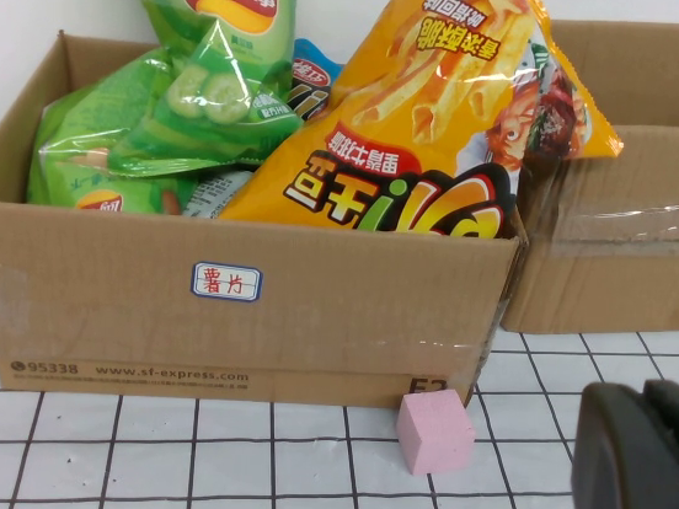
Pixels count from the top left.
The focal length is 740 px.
> Which is farther away in this picture, the spot at 390,106 or the spot at 73,121?
the spot at 73,121
> How far does the orange bag seen at 437,105 lie from the point of view of this shot (centimetres)?
approximately 38.4cm
> camera to the spot at 472,73 distance pls
[centimetres]
approximately 38.8cm
> Tell me which of the spot at 79,248 and the spot at 161,411 is more distant from the lens.
the spot at 161,411
> how far between the spot at 390,106 and the spot at 73,121
[centimetres]
approximately 20.4cm
